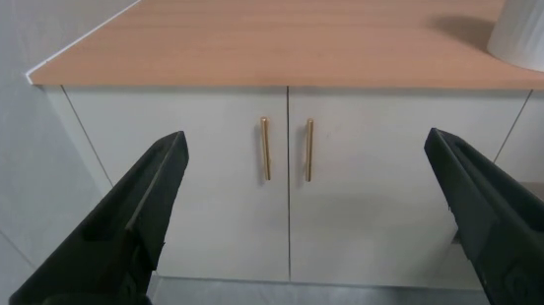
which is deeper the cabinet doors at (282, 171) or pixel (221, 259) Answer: Pixel (221, 259) is deeper.
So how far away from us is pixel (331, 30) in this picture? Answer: I'd estimate 64.1cm.
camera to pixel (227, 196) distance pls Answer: 68.7cm.
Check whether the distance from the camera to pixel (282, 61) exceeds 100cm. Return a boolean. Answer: false
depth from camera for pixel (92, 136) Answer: About 60.2cm from the camera.
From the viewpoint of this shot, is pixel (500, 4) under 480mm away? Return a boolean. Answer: false
